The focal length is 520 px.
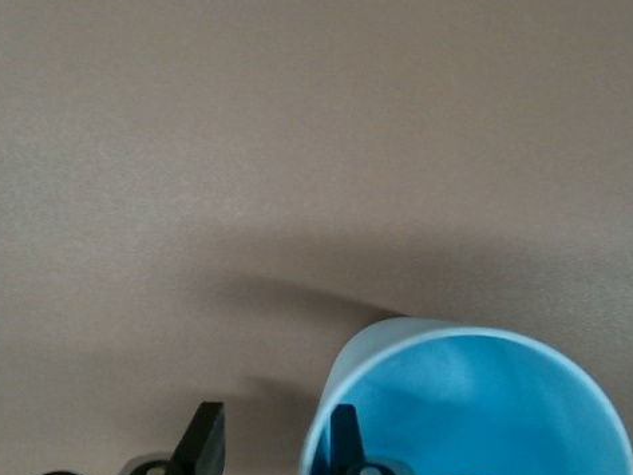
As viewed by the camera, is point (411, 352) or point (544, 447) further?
point (411, 352)

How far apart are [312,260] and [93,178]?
9.0cm

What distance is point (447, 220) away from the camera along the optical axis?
20.2cm

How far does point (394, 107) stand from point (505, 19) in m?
0.06

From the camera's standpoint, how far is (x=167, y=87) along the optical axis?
0.20m

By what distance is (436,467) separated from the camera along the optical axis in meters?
0.19

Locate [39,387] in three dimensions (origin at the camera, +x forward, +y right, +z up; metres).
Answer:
(0.194, -0.106, -0.057)

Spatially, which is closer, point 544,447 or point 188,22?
point 544,447

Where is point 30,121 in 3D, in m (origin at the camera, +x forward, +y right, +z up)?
(0.196, -0.109, 0.044)

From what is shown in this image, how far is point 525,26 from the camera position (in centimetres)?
20.5

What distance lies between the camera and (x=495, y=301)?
0.20 m

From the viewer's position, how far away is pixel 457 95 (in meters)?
0.20

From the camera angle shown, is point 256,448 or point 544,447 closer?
point 544,447

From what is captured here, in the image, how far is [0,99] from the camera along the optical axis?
19.6 centimetres

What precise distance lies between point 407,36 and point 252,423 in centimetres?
16.1

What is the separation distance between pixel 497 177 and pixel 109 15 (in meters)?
0.16

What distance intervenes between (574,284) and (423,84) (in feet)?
0.32

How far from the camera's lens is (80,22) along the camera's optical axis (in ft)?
0.65

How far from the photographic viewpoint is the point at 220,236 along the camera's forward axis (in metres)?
0.20

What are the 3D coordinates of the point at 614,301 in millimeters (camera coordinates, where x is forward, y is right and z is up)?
(204, 118, -25)

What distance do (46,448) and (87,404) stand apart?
0.02 m
